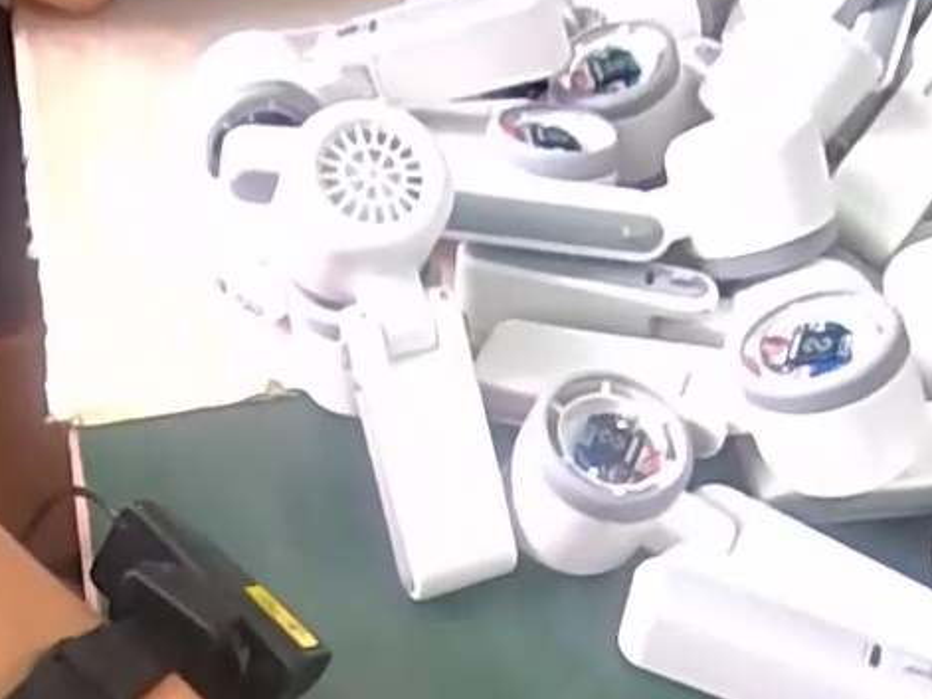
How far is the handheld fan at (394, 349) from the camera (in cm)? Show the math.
Opposite edges: (344, 104), (433, 599)
Real size: about 17.5 cm
Apparent size = sqrt((433 - 344)^2 + (599 - 104)^2) = 503 px
Focal length: about 1200 px
Depth = focal length * real size / apparent size = 1200 * 17.5 / 503 = 41.7 cm
